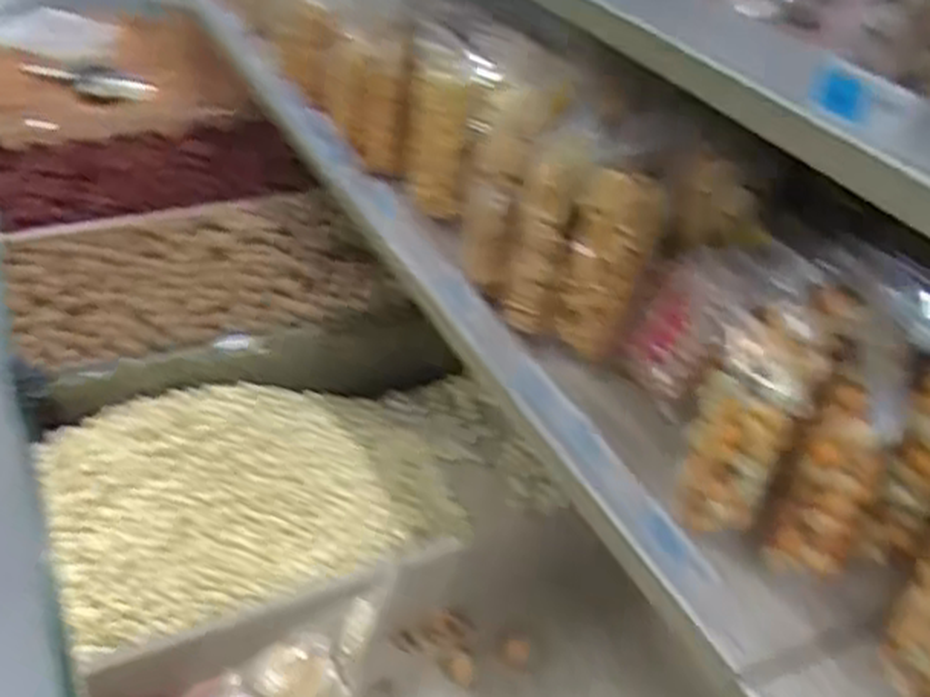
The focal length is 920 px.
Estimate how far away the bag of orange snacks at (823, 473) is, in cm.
63.9
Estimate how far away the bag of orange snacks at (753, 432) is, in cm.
67.0
